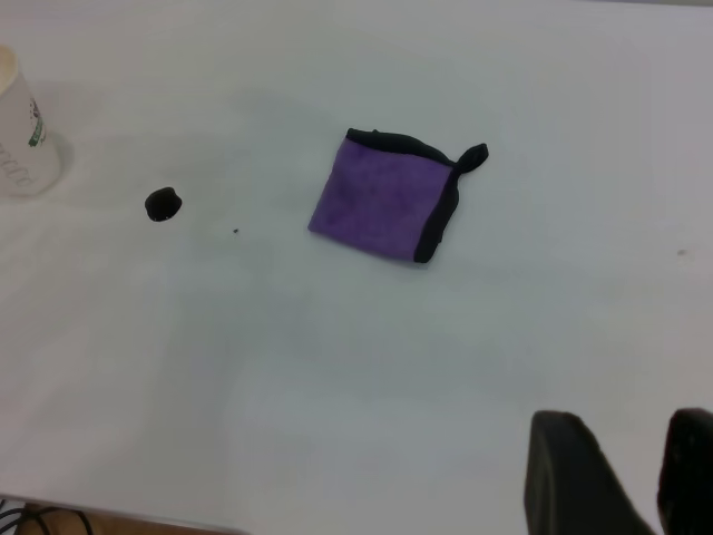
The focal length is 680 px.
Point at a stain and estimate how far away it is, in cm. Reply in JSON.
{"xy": [162, 205], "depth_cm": 61.0}
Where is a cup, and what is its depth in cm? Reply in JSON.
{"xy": [30, 167], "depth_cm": 60.0}
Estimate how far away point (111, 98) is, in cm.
68.4
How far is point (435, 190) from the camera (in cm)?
59.4
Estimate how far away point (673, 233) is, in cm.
56.2
